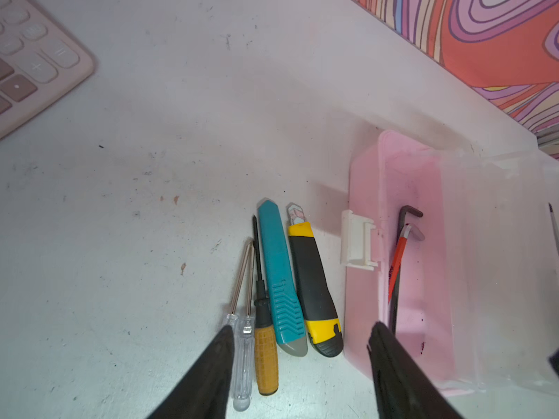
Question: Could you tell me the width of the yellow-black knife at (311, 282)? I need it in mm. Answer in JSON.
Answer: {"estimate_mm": 36}

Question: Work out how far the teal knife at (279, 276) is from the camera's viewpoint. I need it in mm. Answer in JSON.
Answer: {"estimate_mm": 252}

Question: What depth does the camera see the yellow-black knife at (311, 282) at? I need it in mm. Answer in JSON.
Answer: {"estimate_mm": 264}

